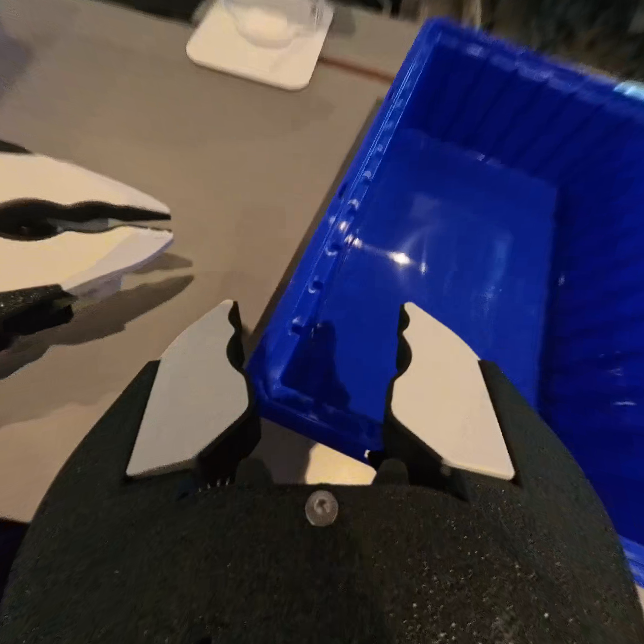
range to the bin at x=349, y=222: 18.5 cm
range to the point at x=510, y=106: 30.5 cm
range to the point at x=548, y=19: 199.6 cm
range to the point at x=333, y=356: 25.2 cm
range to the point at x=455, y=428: 6.7 cm
